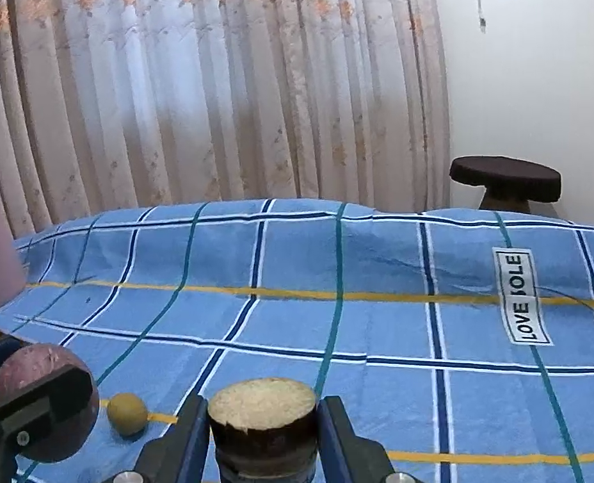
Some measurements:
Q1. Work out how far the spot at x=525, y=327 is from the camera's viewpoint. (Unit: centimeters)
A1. 26.9 cm

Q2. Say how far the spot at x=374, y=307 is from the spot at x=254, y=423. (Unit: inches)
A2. 8.8 in

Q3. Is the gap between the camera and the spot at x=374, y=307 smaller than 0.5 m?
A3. yes

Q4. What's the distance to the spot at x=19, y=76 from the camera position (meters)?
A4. 0.824 m

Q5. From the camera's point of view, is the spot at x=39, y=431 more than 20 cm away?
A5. no

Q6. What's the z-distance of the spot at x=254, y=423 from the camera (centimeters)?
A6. 10.0 cm

